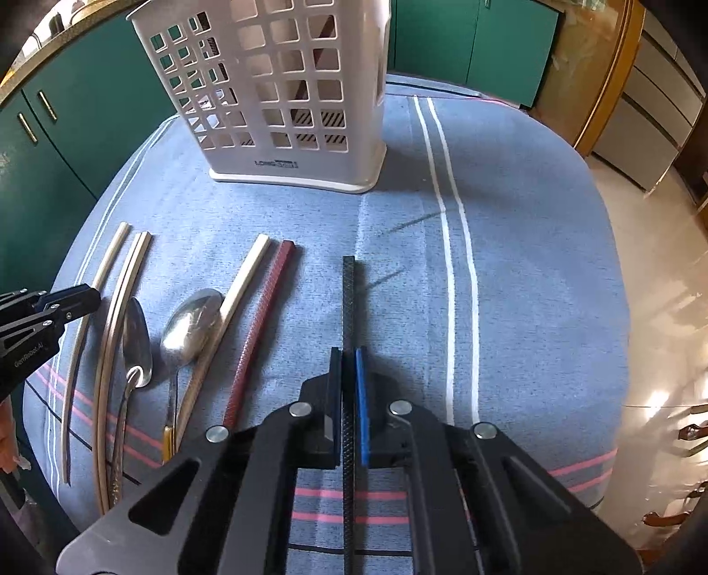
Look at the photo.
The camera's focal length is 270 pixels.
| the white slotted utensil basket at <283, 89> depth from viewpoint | 4.3 inches. |
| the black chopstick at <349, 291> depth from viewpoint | 5.5 inches. |
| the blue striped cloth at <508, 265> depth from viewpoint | 5.6 inches. |
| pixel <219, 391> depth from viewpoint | 4.8 inches. |
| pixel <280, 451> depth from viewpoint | 2.4 inches. |
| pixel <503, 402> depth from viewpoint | 4.4 inches. |
